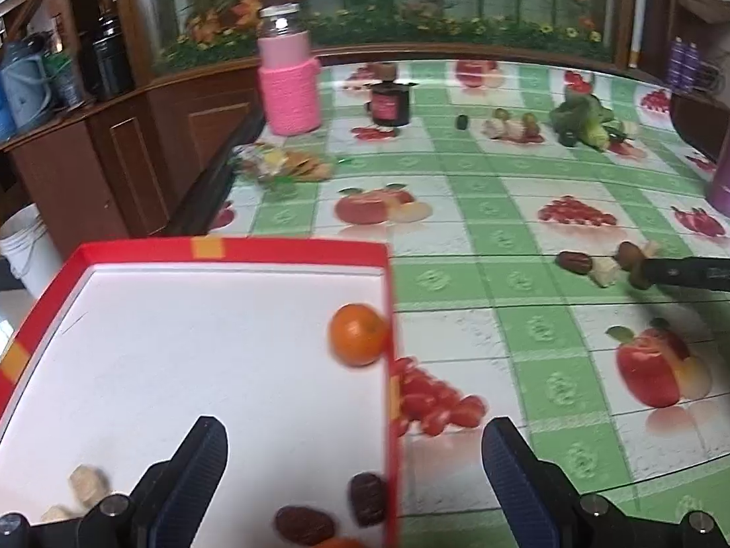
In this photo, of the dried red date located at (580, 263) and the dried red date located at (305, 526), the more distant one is the dried red date located at (580, 263).
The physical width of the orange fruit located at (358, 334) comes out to 32 millimeters.
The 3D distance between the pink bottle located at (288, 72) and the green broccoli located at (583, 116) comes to 412 millimeters.
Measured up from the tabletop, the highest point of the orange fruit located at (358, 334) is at 35 millimeters.
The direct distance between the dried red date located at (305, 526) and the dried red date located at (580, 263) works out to 271 millimeters.
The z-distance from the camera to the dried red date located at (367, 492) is 174 millimeters.
